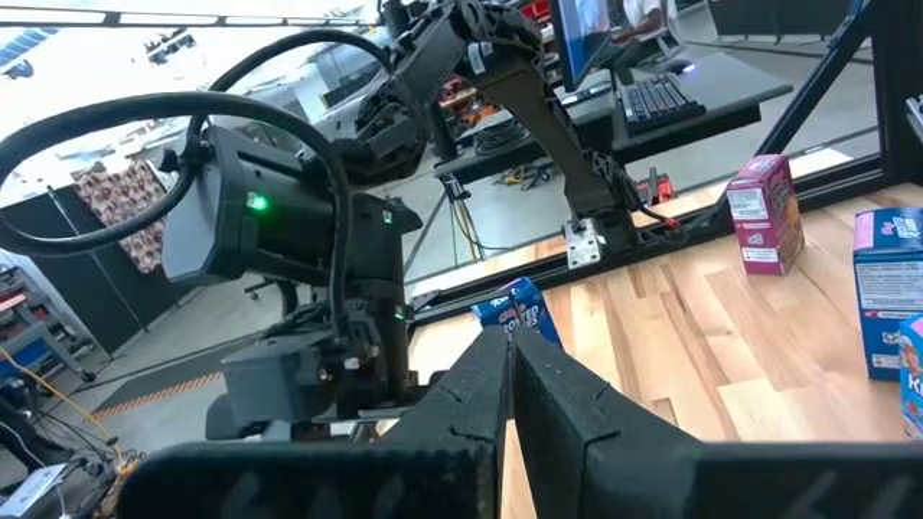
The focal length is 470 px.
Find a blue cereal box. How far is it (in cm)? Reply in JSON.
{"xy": [886, 244], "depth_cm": 33.6}
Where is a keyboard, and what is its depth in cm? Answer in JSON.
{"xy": [658, 105], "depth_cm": 106.1}
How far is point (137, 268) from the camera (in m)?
5.099
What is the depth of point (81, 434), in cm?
302.9
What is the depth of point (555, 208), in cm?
353.7
